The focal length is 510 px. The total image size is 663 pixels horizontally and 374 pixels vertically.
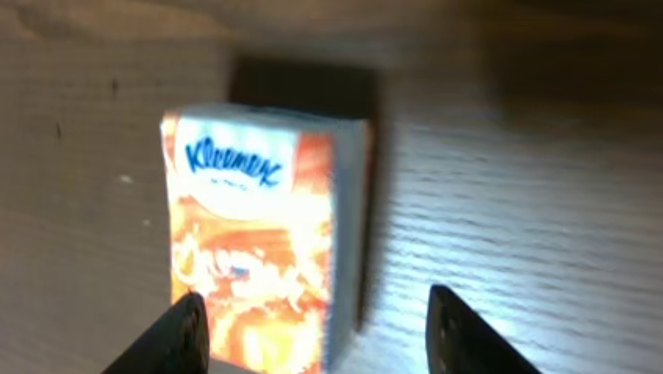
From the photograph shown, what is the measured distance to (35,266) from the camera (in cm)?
22.6

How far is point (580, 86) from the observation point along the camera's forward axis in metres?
0.121

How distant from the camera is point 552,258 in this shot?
5.33 inches

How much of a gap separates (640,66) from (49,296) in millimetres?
240

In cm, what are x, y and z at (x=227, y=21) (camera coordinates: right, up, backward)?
(-3.2, 5.1, -15.2)

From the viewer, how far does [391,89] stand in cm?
13.9

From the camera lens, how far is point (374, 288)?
15.9cm

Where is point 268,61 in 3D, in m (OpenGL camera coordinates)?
(-0.019, 0.038, -0.151)

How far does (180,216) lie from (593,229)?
0.107 m

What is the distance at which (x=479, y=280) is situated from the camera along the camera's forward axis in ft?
0.476

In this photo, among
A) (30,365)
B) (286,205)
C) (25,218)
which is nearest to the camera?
(286,205)

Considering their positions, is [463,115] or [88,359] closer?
[463,115]

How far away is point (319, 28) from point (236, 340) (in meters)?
0.091

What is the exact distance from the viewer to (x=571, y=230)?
0.132 metres

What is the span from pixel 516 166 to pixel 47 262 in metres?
0.198

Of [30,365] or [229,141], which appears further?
[30,365]

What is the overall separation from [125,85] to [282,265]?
0.306ft

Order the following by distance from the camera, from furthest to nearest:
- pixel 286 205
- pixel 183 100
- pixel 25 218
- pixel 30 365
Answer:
1. pixel 30 365
2. pixel 25 218
3. pixel 183 100
4. pixel 286 205

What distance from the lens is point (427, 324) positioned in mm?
96

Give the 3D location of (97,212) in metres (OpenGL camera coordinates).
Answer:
(-0.093, -0.010, -0.199)

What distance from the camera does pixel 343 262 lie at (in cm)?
13.9

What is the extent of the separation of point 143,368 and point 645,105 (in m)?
0.116

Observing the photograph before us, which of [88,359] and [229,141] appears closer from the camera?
[229,141]
